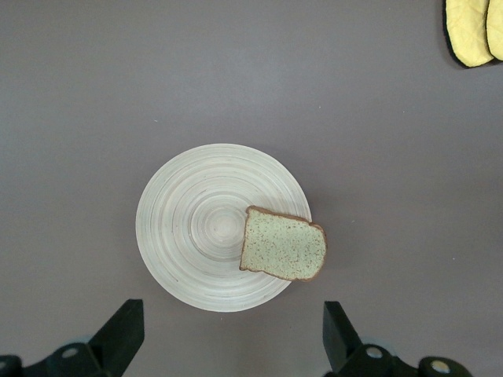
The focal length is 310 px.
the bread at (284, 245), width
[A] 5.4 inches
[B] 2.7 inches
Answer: [A] 5.4 inches
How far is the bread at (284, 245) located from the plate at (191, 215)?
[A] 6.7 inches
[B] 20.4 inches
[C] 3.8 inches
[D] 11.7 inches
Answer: [A] 6.7 inches
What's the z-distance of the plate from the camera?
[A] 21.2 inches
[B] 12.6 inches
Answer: [A] 21.2 inches
